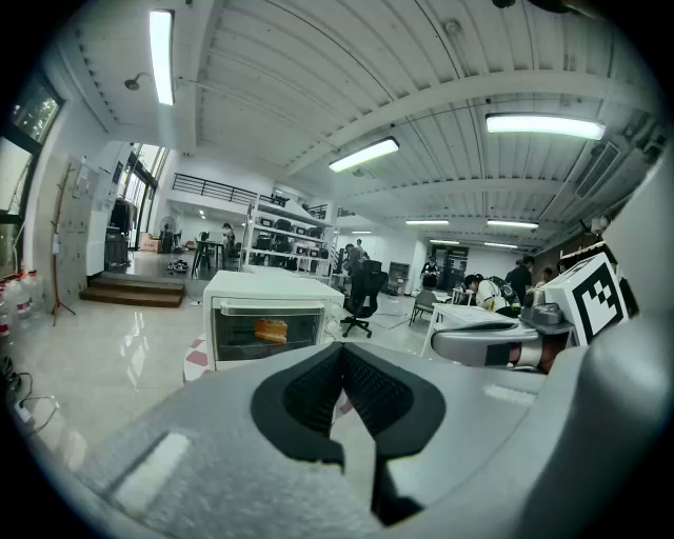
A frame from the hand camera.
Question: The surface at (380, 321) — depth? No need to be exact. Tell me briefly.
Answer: The z-distance from the camera to the surface at (380, 321) is 3.0 meters.

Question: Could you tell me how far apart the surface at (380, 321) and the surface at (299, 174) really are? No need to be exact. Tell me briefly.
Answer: The real-world distance between the surface at (380, 321) and the surface at (299, 174) is approximately 3.6 meters.

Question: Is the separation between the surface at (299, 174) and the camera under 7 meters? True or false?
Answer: true

